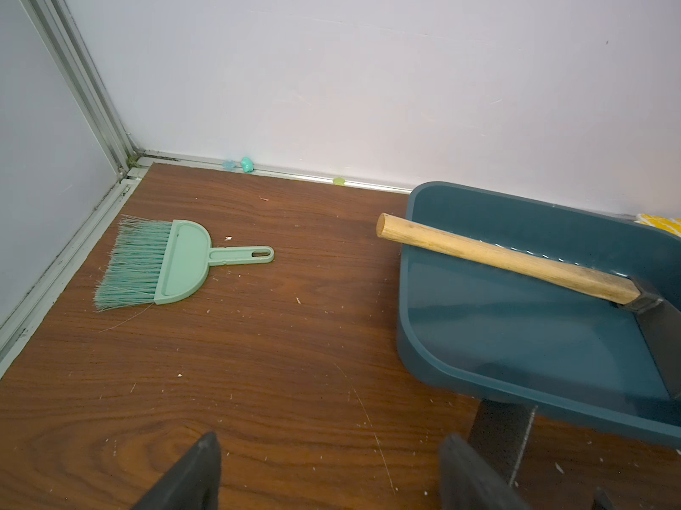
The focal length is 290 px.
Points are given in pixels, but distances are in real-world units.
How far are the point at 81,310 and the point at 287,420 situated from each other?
248mm

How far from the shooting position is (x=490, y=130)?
43.7 cm

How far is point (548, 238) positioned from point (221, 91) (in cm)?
48.7

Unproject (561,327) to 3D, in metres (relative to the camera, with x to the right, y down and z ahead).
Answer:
(0.265, 0.083, 0.355)

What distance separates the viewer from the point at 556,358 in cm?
32.7

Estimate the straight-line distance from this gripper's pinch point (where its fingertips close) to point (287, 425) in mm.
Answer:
186

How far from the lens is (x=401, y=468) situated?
241 millimetres

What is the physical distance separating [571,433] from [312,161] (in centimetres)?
46.1

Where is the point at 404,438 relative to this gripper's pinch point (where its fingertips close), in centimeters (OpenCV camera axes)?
(6.3, 10.1, 16.6)

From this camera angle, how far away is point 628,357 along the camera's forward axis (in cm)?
34.1

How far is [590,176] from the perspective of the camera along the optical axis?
0.475 m

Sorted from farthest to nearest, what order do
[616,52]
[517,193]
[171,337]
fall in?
[517,193], [616,52], [171,337]

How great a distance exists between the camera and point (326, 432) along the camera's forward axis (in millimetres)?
250

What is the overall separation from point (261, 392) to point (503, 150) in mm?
459

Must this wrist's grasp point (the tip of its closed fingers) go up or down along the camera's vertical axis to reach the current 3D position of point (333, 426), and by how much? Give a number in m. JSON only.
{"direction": "down", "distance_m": 0.090}

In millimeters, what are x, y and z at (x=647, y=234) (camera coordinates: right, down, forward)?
(372, -23, 372)

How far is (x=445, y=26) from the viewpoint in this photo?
357 millimetres

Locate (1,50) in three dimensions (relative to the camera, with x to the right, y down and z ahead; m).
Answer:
(-0.351, -0.198, 0.296)

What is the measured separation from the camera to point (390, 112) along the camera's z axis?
427mm

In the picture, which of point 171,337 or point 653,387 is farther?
point 653,387

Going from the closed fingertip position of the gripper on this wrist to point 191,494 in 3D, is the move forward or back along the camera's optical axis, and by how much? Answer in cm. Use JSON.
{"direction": "back", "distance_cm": 2.5}

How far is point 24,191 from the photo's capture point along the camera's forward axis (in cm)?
31.6

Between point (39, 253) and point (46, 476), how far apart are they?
24.6 centimetres

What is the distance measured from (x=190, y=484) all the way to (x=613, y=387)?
42.2 cm

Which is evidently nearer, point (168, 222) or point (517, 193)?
point (168, 222)

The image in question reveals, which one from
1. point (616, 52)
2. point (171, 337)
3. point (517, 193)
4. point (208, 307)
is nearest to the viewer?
point (171, 337)
